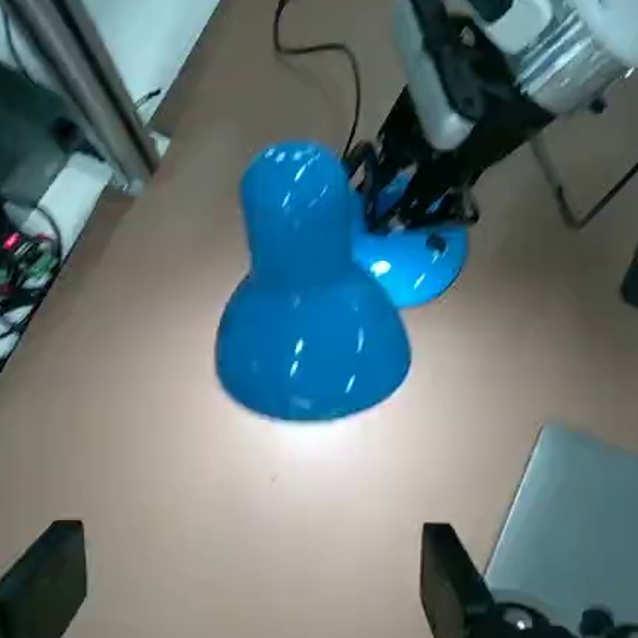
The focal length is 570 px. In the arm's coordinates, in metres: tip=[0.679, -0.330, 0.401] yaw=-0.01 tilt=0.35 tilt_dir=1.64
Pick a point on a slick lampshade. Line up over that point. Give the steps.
Slick lampshade: at (311, 316)
Where the gripper would land: (298, 490)
Gap right in the picture ≈ 0.016 m
Gap up in the picture ≈ 0.093 m
Picture right, in the arm's axes = (cos(yaw), sin(yaw)) = (cos(-0.01), sin(-0.01)) = (1.000, -0.010)
Picture up, in the arm's axes = (-sin(yaw), cos(yaw)) = (0.010, 1.000)
Move = gap right × picture right + gap up × picture up = 0.016 × (1.000, -0.010) + 0.093 × (0.010, 1.000) = (0.017, 0.093) m
Target = tip + move = (0.679, -0.330) + (0.017, 0.093) = (0.696, -0.237) m
Length of the move = √(0.017² + 0.093²) = 0.095 m
Lined up before moving (within 0.02 m)? 0.095 ≥ 0.02, so no
